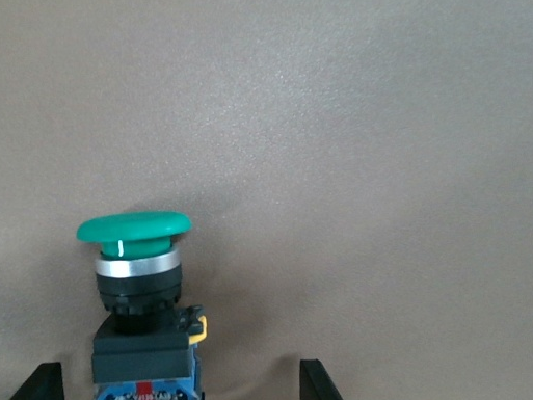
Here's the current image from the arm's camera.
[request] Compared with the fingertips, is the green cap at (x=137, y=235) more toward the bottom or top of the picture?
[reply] Top.
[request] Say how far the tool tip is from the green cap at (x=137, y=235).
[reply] 7 cm.
